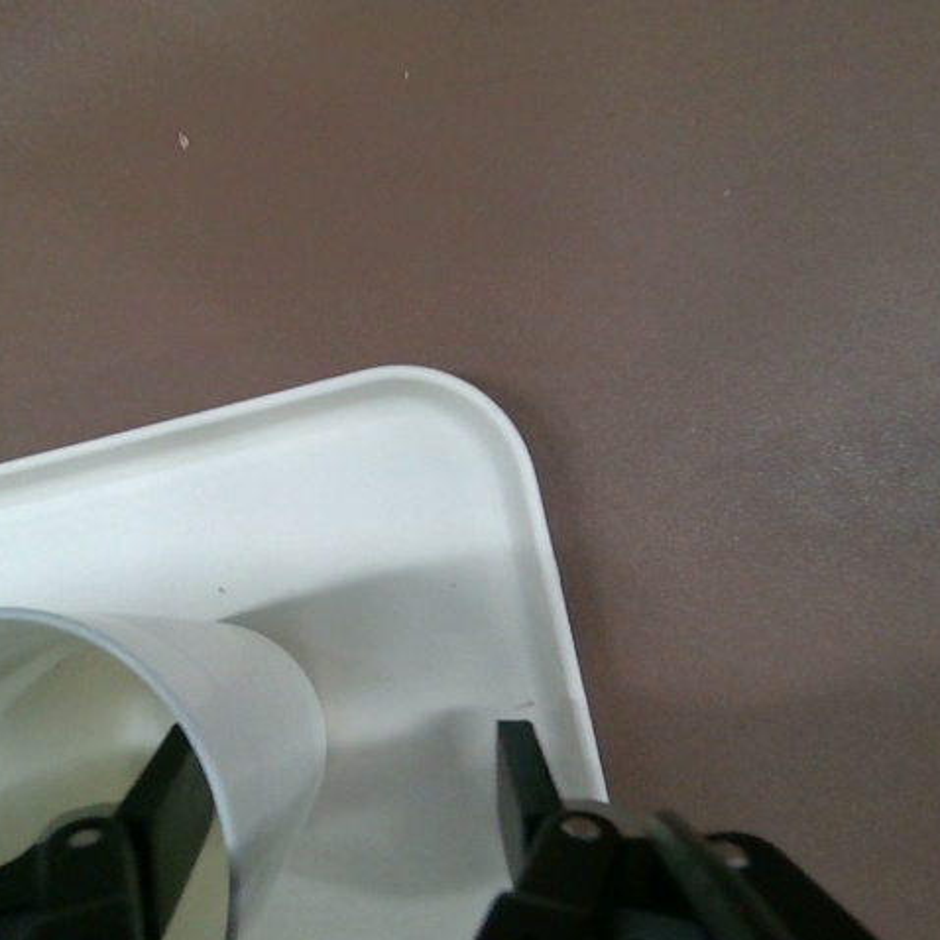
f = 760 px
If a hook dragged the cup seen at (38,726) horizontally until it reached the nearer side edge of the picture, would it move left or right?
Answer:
left
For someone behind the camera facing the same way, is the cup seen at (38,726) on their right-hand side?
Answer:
no
